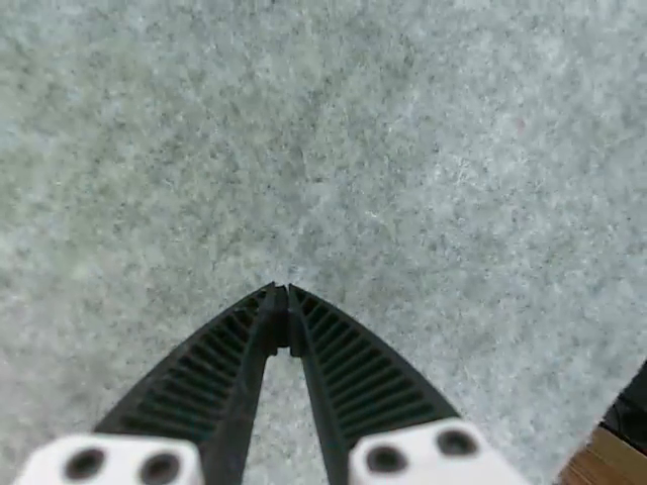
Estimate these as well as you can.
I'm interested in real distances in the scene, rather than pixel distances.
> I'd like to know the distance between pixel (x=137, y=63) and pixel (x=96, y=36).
13 millimetres.
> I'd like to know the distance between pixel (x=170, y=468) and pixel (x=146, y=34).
110 millimetres.
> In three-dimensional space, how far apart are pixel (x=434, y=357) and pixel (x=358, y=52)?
97 millimetres.
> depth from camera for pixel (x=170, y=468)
74 millimetres.
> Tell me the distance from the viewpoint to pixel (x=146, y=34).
128 millimetres.
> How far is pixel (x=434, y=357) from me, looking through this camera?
147 millimetres.
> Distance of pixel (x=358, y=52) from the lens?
135 millimetres.
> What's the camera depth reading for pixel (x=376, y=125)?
138 millimetres.
